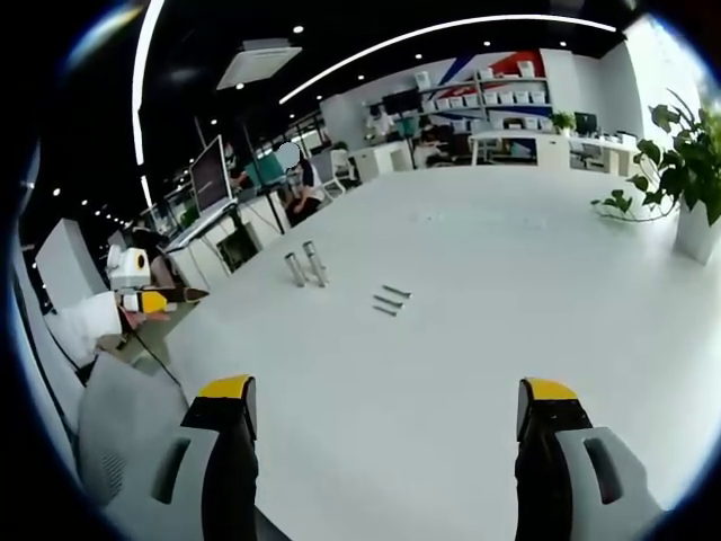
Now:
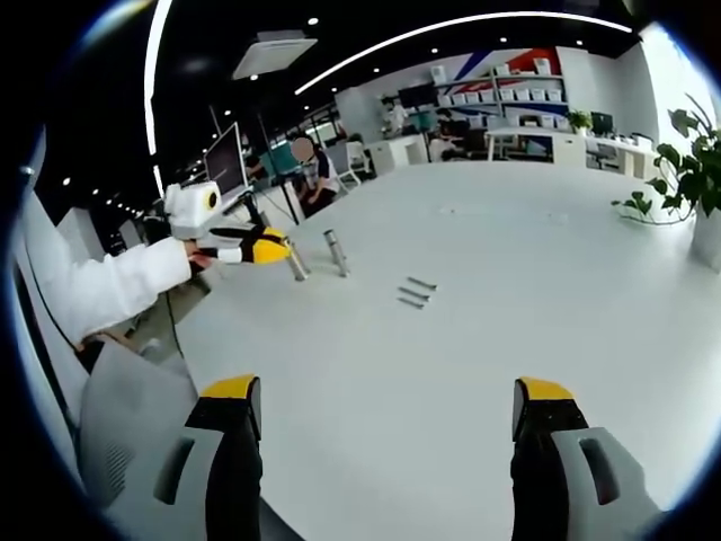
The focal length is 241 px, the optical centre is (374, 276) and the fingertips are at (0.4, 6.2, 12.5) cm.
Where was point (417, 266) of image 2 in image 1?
[393, 273]
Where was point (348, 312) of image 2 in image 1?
[326, 321]
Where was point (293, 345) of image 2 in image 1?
[275, 353]
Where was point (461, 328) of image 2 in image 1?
[433, 334]
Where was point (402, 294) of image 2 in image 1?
[377, 302]
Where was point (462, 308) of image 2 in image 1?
[435, 314]
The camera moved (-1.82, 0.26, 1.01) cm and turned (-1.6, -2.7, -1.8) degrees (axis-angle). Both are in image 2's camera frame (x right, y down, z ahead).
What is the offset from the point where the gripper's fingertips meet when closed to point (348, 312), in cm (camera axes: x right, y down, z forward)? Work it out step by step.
Match in image 1: (326, 321)
Lens distortion: too large to triangulate
Depth by eye ≈ 32.7 cm
Right of the camera = (x - centre x) · depth / focal length = (348 - 374) · 32.7 / 241 = -3.5 cm
Down from the camera = (y - centre y) · depth / focal length = (312 - 276) · 32.7 / 241 = 4.9 cm
From the fingertips = (right, down, depth) - fingertips = (-3.5, 4.9, 32.7) - (0.4, 6.2, 12.5) = (-3.9, -1.3, 20.2) cm
Between the fingers? no
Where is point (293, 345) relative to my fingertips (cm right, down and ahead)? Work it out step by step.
Match in image 1: (275, 353)
Lens distortion: small
Corrected for the turn = (275, 353) rotated by (1.6, 2.7, 1.8) degrees = (287, 341)
Shift in x = 287 - 293 = -6 px, too small to triangulate
Depth by eye ≈ 30.0 cm
Right of the camera ≈ -10.9 cm
Down from the camera ≈ 9.2 cm
From the fingertips = (right, down, depth) - fingertips = (-10.9, 9.2, 30.0) - (0.4, 6.2, 12.5) = (-11.3, 3.0, 17.5) cm
Between the fingers? no
